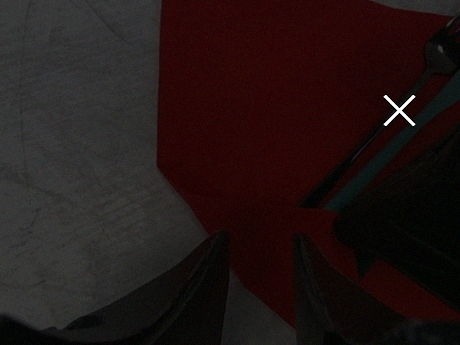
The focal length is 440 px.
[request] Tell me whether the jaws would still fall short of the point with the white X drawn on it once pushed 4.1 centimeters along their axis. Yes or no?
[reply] Yes
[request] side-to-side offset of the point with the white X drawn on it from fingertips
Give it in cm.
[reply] Right by 7.0 centimeters
